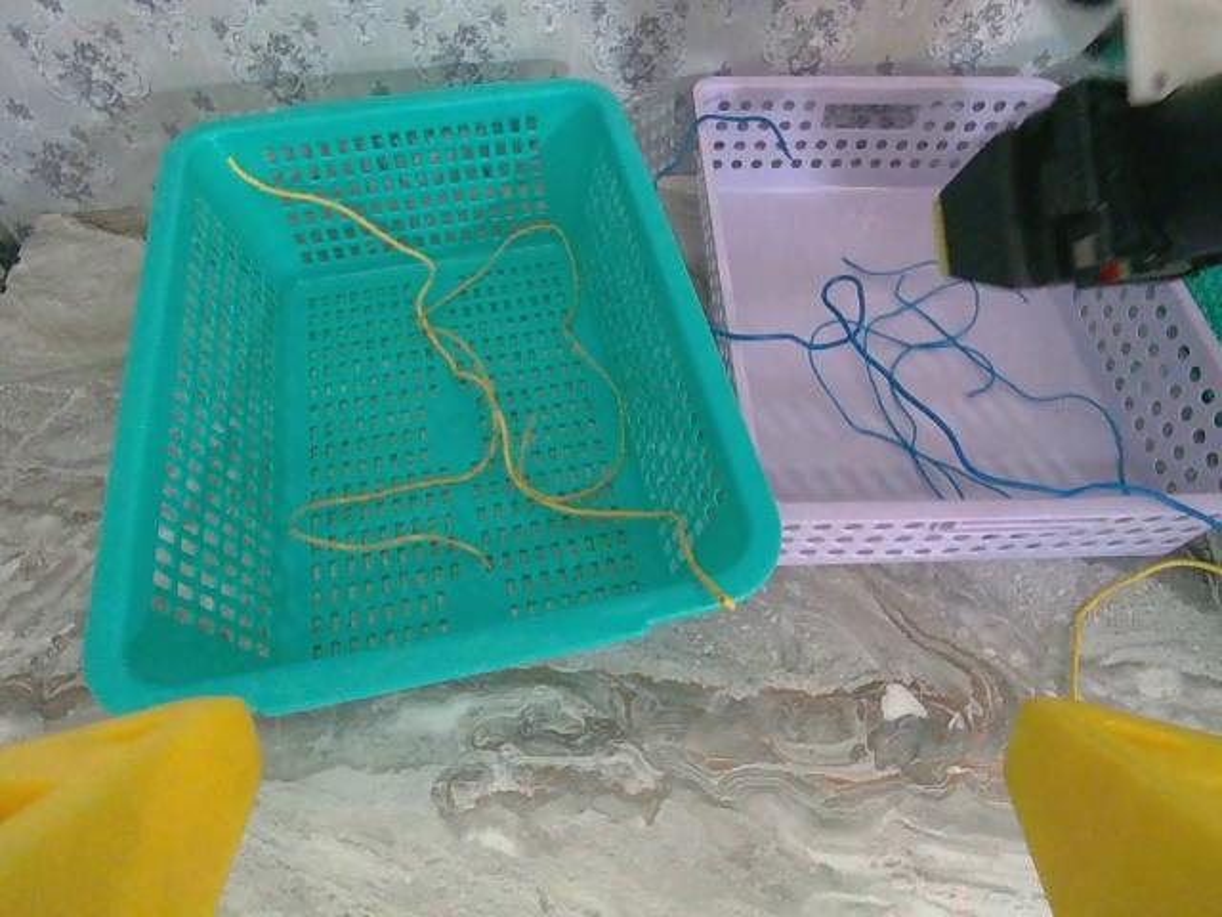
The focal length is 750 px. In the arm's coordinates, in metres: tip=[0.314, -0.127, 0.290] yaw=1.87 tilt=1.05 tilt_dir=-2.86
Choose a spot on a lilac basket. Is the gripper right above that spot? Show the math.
Lilac basket: at (957, 530)
Where the gripper would land: (612, 908)
Error right in the image ≈ 0.156 m
Error up in the image ≈ 0.146 m
Image right, in the arm's axes = (cos(yaw), sin(yaw)) = (cos(1.87), sin(1.87)) = (-0.295, 0.956)
Image up, in the arm's axes = (-sin(yaw), cos(yaw)) = (-0.956, -0.295)
Move = error right · image right + error up · image up = 0.156 · (-0.295, 0.956) + 0.146 · (-0.956, -0.295) = (-0.186, 0.106) m
Goal = tip + move = (0.314, -0.127) + (-0.186, 0.106) = (0.128, -0.021) m
Length of the move = √((-0.186)² + 0.106²) = 0.214 m
Lined up (within 0.02 m)? 0.214 ≥ 0.02, so no
